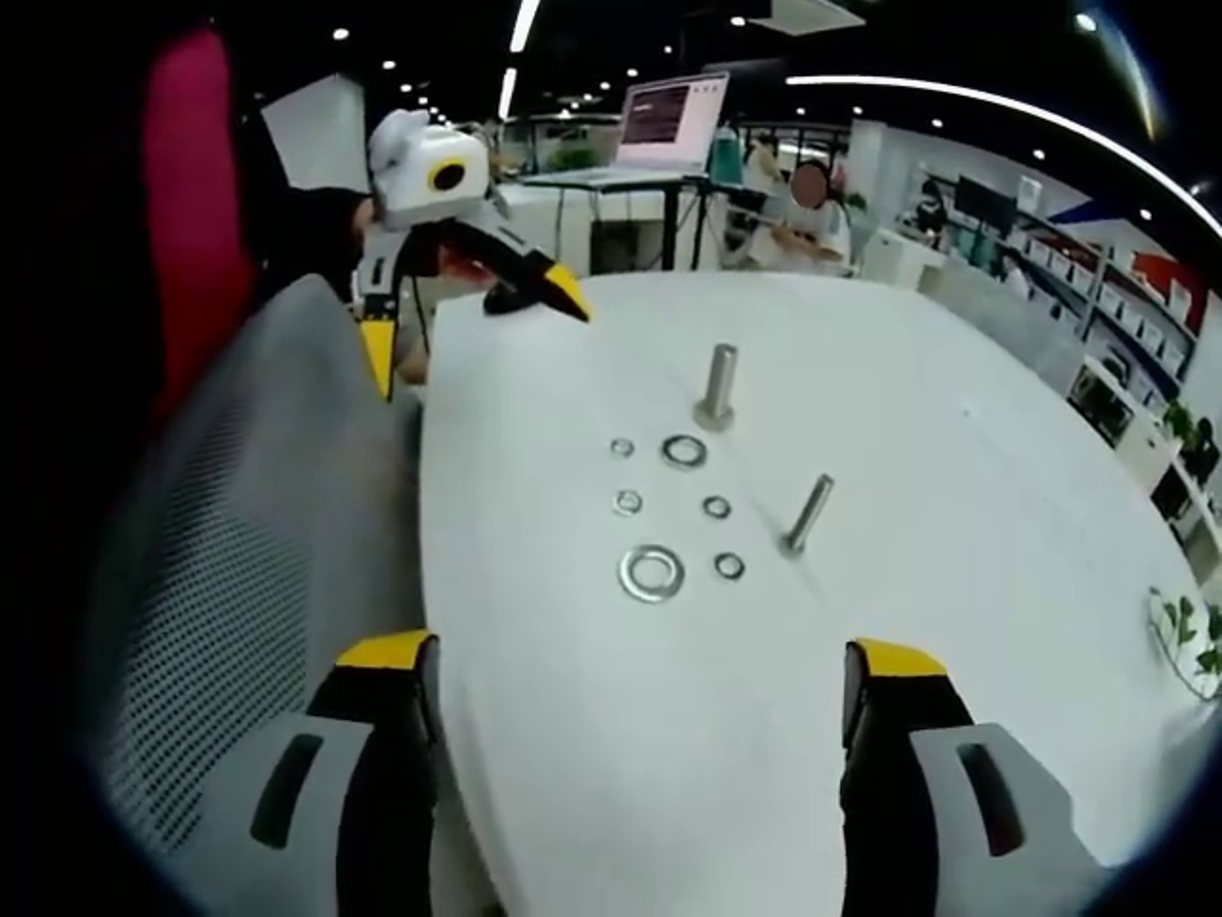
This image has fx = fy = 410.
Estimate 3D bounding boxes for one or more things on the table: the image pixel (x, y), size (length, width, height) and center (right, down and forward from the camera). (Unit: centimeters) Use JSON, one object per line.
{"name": "metal bolt", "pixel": [793, 543], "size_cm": [1.2, 0.8, 5.8], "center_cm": [11.1, 3.6, 21.1]}

